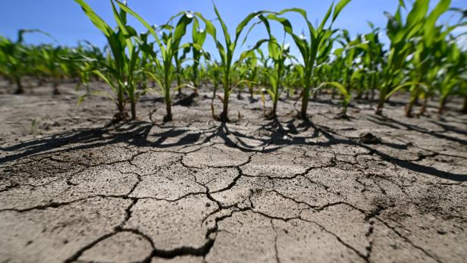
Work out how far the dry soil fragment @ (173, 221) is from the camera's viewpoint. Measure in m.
Approximately 0.293 m.
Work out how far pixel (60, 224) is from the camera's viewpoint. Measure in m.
Approximately 0.279 m.
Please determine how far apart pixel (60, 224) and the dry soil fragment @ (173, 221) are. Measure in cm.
Approximately 13.4 cm.
